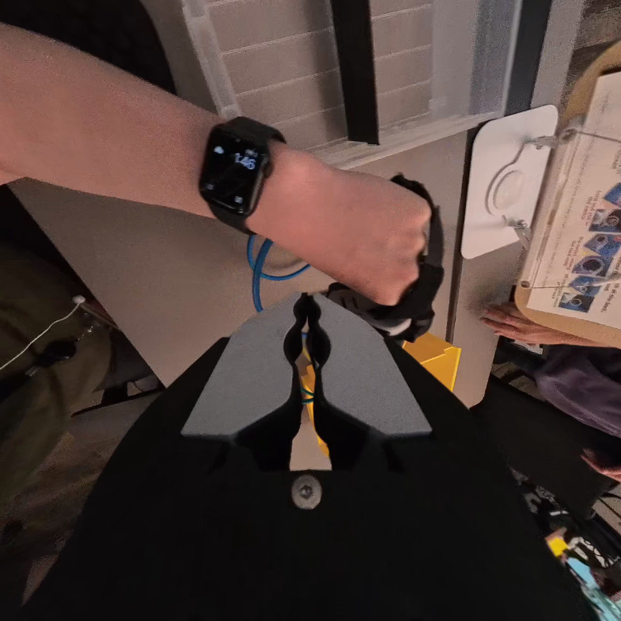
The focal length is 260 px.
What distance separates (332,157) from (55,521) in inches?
91.09

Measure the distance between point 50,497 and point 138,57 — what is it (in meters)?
2.064

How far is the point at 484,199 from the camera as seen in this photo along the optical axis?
0.461 metres

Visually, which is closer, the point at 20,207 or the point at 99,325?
the point at 20,207

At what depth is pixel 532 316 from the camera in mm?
423

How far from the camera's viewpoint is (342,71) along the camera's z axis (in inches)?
11.78

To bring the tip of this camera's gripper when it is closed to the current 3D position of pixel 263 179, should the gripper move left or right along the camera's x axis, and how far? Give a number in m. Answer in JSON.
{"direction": "left", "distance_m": 0.023}

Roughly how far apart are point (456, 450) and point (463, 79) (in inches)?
19.37

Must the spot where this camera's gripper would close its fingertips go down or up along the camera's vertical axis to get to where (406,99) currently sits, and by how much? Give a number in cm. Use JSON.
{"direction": "up", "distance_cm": 27.4}

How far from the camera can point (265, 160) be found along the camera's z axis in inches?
5.23

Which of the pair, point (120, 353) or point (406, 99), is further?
point (120, 353)

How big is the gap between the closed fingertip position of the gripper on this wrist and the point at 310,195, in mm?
59

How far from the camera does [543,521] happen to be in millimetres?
3230

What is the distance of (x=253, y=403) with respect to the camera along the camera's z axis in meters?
0.072

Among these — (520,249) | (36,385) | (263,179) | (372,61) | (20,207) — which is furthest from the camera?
(520,249)

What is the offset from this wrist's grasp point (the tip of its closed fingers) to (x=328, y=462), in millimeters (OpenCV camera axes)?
(51, 432, 582)

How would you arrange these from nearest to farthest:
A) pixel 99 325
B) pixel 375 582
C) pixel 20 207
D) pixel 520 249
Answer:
pixel 375 582
pixel 20 207
pixel 99 325
pixel 520 249

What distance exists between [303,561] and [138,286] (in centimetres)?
39.3

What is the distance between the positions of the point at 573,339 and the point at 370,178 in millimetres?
520

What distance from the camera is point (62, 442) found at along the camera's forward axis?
125.7 cm

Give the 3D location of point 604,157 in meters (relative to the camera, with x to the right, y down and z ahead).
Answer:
(0.319, -0.166, 0.283)

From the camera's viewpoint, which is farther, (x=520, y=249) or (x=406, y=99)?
(x=520, y=249)

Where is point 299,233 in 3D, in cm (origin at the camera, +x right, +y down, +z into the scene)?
(-0.6, -4.7, 15.9)

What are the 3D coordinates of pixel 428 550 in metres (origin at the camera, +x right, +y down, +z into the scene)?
(0.019, 0.040, 0.043)

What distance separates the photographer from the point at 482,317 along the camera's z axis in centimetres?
62.0

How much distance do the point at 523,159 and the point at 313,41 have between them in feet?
1.283

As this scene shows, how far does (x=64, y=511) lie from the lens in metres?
1.451
